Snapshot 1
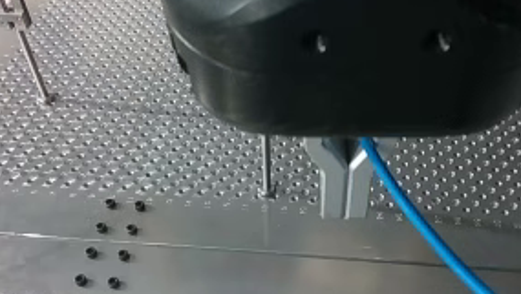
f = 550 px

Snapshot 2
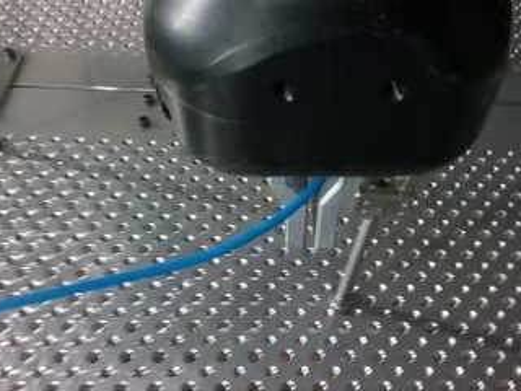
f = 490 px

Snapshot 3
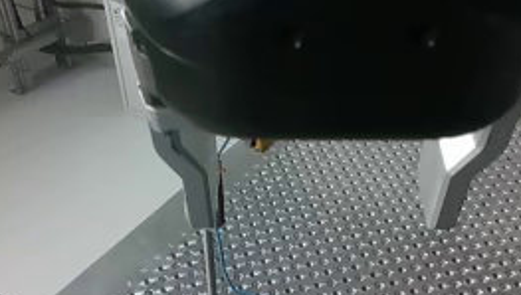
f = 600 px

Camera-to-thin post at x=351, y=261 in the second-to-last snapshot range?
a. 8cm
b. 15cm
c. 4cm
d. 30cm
d

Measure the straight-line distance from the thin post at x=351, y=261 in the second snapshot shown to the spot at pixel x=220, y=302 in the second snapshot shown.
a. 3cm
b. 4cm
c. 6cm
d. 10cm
d

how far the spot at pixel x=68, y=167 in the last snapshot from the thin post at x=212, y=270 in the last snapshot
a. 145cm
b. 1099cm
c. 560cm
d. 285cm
a

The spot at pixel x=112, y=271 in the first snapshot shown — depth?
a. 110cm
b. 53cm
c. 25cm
b

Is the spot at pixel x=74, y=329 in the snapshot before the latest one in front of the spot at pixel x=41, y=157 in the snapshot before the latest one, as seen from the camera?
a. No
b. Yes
b

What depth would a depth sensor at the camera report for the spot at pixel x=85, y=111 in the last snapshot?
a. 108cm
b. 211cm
b

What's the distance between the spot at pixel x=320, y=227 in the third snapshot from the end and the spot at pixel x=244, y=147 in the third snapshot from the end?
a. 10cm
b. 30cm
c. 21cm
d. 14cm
d

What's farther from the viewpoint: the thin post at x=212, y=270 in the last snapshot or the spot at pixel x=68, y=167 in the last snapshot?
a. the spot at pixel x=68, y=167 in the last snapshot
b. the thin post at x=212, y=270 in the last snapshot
a

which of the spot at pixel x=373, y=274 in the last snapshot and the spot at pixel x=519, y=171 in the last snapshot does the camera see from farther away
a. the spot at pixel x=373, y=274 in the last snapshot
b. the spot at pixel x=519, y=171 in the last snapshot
b

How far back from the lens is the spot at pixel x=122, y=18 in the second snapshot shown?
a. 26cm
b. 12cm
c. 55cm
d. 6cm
c

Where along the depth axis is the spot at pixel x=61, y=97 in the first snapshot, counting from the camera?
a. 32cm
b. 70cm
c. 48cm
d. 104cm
b

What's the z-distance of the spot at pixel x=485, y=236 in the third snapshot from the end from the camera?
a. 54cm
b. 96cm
a

